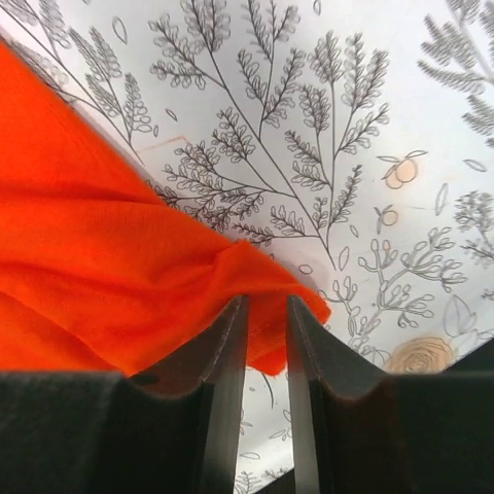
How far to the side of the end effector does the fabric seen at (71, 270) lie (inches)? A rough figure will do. Looks like 3 inches left.
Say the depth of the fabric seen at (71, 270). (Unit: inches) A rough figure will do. 6 inches from the camera.
